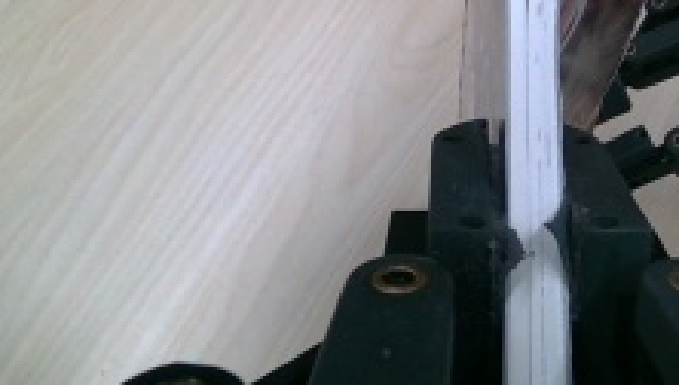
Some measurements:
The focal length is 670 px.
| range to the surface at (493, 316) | 8.0 centimetres |
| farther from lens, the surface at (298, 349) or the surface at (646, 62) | the surface at (298, 349) |
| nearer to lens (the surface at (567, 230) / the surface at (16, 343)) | the surface at (567, 230) |
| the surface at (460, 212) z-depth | 8.4 centimetres |
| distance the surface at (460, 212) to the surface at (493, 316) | 1.4 centimetres |
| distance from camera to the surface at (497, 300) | 8.0 centimetres |
